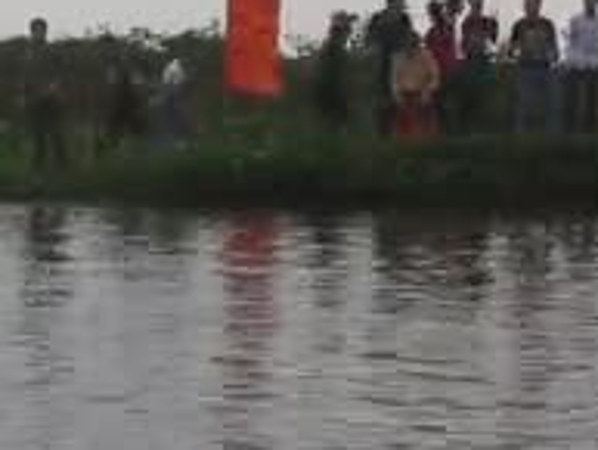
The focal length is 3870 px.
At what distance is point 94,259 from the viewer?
95.9ft

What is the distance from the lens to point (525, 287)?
26.0 m

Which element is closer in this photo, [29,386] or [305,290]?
[29,386]

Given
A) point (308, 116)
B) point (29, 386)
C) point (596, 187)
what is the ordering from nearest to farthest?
1. point (29, 386)
2. point (596, 187)
3. point (308, 116)

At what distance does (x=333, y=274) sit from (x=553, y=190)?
1164cm

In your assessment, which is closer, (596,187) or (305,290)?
(305,290)

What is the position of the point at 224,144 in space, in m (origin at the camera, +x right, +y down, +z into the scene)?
(-0.82, -0.89, 42.67)

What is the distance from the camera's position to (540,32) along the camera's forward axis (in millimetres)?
39820

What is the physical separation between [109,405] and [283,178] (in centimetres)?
2258

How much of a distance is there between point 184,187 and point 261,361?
20715 mm

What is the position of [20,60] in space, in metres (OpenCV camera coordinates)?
(-4.27, -2.51, 59.17)

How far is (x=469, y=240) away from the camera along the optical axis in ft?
106

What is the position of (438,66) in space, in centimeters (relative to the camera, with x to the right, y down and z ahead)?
(149, -169, 4130)

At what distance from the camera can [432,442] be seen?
1600 cm

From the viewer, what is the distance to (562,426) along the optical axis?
16643 millimetres

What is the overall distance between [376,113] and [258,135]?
2040mm

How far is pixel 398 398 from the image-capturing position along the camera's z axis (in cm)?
1786

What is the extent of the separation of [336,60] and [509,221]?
8386 millimetres

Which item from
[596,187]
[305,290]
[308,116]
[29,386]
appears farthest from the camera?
[308,116]

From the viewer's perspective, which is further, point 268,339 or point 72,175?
point 72,175

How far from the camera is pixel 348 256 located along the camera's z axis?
97.9 ft

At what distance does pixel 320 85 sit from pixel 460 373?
24.9 meters

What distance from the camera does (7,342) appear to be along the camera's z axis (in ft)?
68.8
